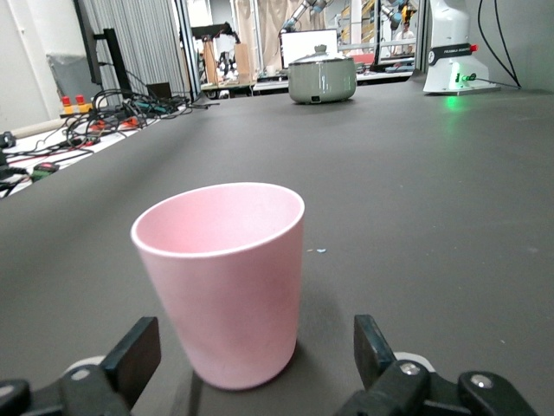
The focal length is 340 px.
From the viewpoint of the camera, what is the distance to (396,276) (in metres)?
0.228

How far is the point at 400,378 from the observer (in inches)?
3.99

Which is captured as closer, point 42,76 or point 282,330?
point 282,330

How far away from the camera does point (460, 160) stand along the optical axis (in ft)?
1.465

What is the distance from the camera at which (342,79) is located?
1159mm

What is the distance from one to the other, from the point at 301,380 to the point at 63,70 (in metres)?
2.842

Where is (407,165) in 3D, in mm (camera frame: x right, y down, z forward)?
(171, -61, 449)

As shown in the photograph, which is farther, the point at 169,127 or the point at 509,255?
the point at 169,127

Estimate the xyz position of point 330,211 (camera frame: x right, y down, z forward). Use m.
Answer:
(0.051, -0.001, 0.337)

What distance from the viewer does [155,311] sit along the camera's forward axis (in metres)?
0.218

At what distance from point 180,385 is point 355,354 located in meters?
0.087

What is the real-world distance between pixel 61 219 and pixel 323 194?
0.302 m

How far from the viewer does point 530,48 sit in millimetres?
965

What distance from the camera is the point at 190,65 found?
5.591 ft

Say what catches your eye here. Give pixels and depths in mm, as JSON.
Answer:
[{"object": "cup", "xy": [221, 286], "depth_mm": 123}]

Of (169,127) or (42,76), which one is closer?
(169,127)

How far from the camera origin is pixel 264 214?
6.89 inches

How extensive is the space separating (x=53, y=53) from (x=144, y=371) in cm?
284.6
